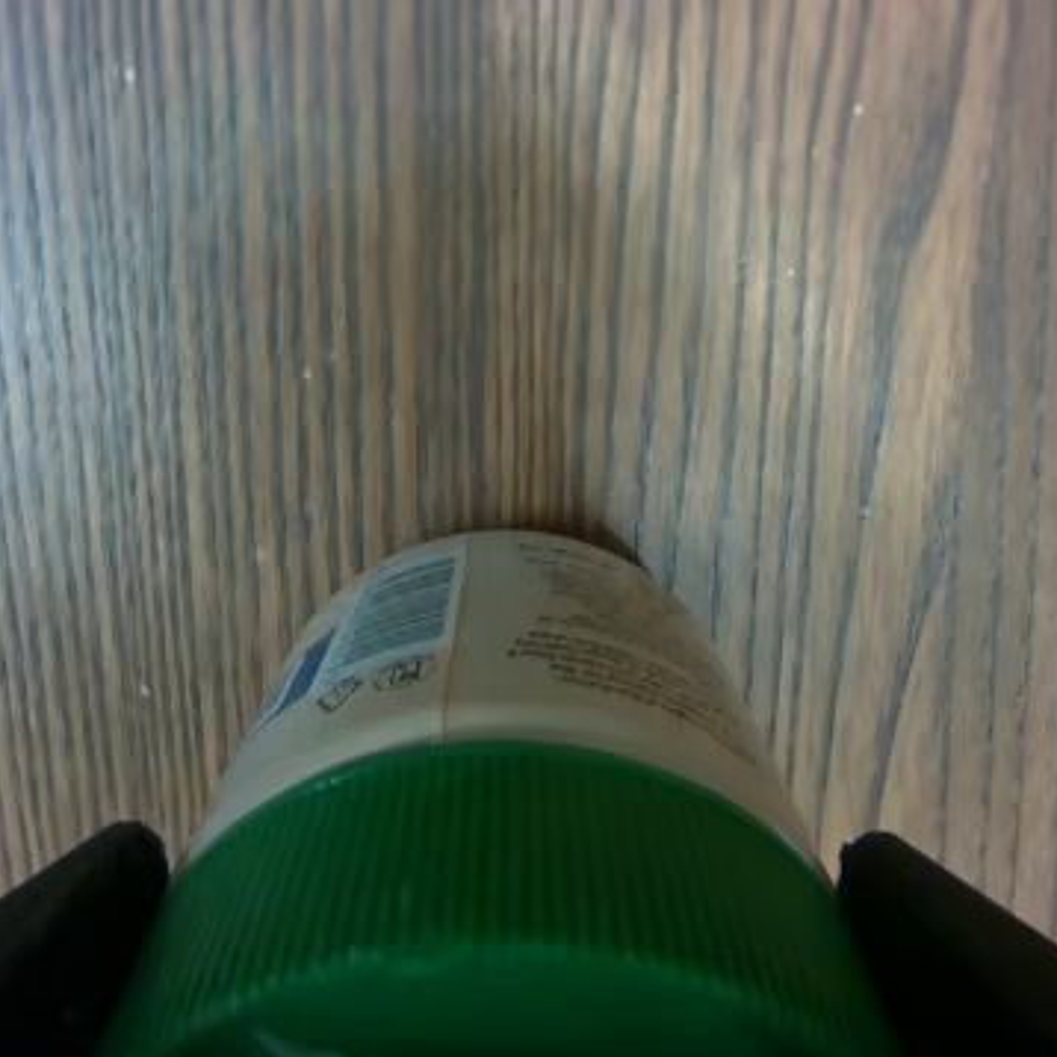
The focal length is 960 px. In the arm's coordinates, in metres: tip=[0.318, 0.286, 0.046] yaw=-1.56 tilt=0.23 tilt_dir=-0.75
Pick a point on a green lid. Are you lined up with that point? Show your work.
Green lid: pixel (503, 899)
Where the gripper would land: (456, 668)
Gap right in the picture ≈ -0.005 m (as if seen from straight overhead; perspective puts the point's pixel right of the landing spot)
Gap up in the picture ≈ 0.018 m (as if seen from straight overhead; perspective puts the point's pixel below the landing spot)
Picture right, in the arm's axes = (cos(yaw), sin(yaw)) = (cos(-1.56), sin(-1.56)) = (0.011, -1.000)
Picture up, in the arm's axes = (-sin(yaw), cos(yaw)) = (1.000, 0.011)
Move = gap right * picture right + gap up * picture up = -0.005 * (0.011, -1.000) + 0.018 * (1.000, 0.011) = (0.018, 0.005) m
Target = tip + move = (0.318, 0.286) + (0.018, 0.005) = (0.336, 0.291) m
Length of the move = sqrt(0.018^2 + 0.005^2) = 0.019 m
Lined up (within 0.02 m)? 0.019 < 0.02, so yes
